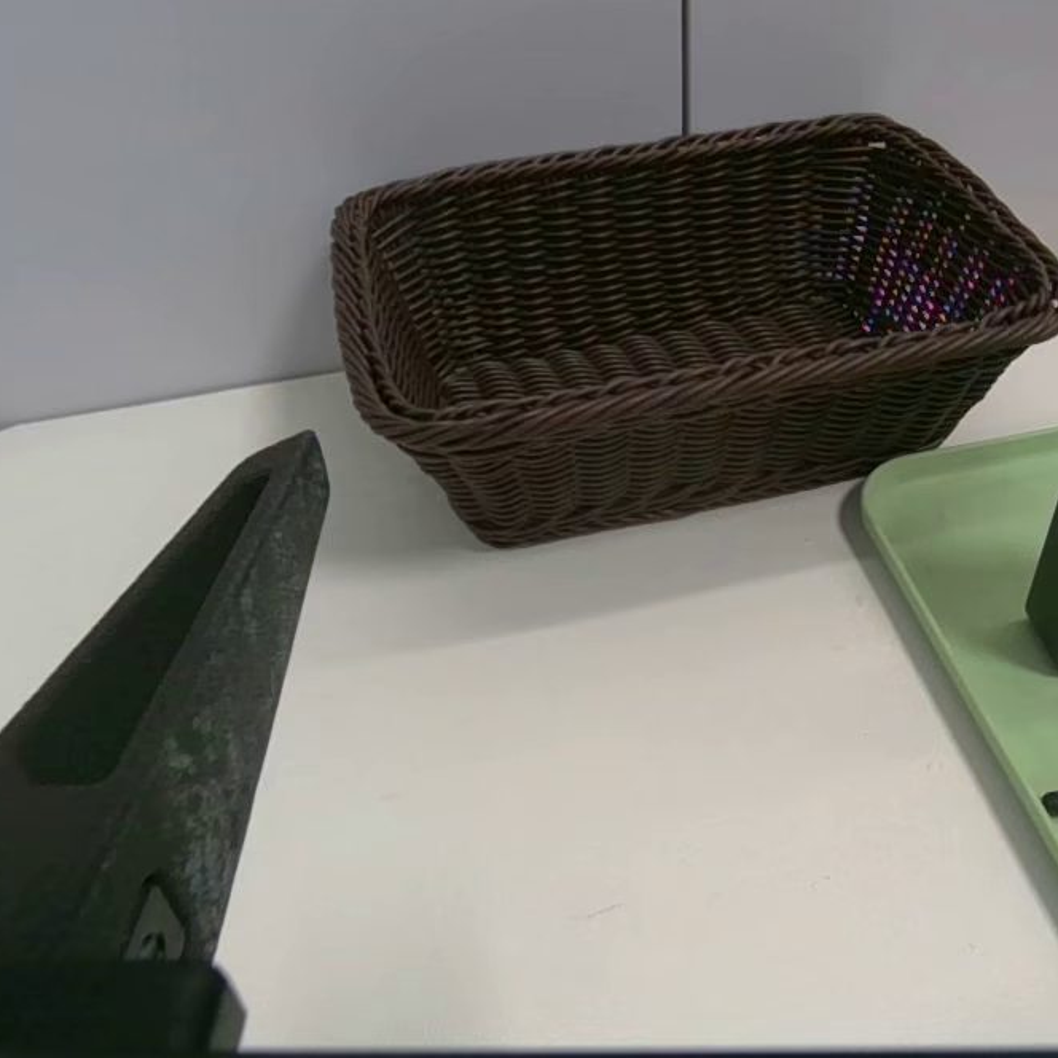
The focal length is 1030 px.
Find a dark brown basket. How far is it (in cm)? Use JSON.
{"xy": [679, 324], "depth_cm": 56.6}
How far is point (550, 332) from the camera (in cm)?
55.2
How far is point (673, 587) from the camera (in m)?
0.44
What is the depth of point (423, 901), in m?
0.34
